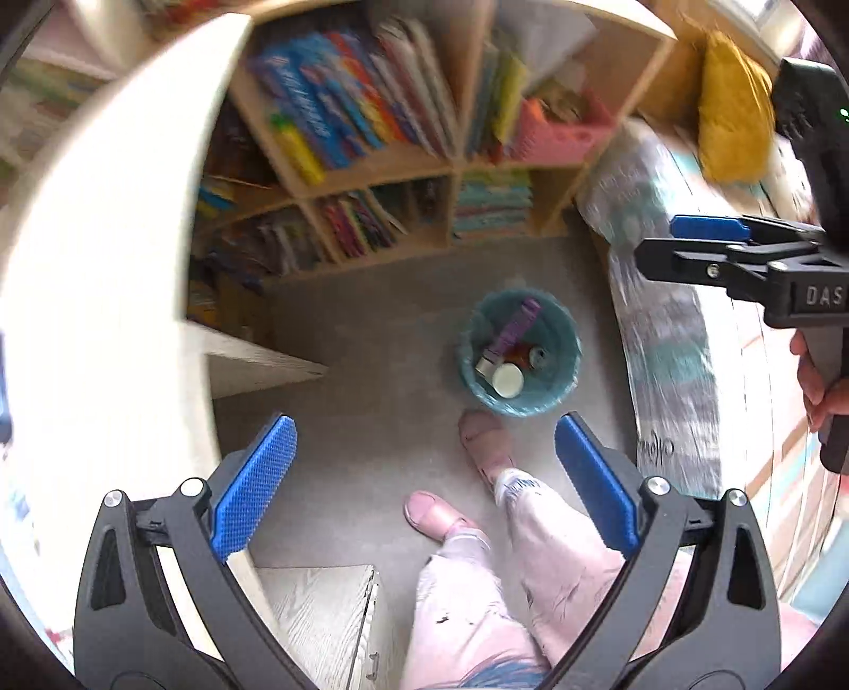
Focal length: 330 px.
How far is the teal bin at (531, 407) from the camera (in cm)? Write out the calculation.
Physical size: about 24.6 cm
Edge pixels: (509, 416), (528, 287)
Size in pixels = sqrt((528 - 509)^2 + (416 - 287)^2) = 130 px
Distance from the camera = focal length * physical size / size in pixels = 330 * 24.6 / 130 = 62.4 cm
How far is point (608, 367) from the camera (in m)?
0.86
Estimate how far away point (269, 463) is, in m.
0.09
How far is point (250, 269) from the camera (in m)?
0.76
